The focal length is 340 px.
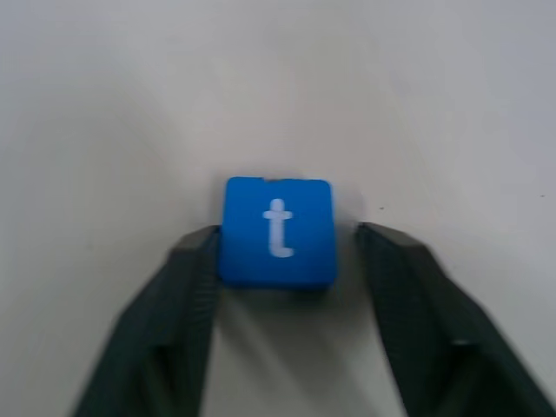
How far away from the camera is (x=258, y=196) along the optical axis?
9.6cm

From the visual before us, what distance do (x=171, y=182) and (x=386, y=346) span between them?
0.08 meters

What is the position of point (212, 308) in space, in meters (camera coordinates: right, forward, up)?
(-0.016, 0.088, -0.026)

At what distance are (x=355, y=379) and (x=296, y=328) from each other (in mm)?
19

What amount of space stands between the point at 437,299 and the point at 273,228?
0.04 m

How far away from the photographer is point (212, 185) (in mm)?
107

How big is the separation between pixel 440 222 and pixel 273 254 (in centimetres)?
5.0

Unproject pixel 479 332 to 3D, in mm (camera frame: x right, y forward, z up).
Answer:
(38, 63, -23)

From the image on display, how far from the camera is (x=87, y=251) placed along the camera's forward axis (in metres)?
0.10

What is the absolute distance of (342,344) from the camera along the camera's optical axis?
9.0cm

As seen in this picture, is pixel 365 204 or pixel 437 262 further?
pixel 365 204

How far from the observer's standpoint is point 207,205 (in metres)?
0.10

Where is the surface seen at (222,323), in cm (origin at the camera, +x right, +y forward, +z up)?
(-1.4, 9.3, -3.1)

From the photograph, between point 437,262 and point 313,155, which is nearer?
point 437,262

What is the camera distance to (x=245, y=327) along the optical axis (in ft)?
0.30

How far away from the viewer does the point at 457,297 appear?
6.7 centimetres

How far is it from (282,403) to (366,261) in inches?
1.68

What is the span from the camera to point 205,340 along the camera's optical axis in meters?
0.08

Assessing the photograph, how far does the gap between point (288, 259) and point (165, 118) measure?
0.207 feet

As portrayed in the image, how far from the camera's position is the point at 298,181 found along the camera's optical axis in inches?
3.87
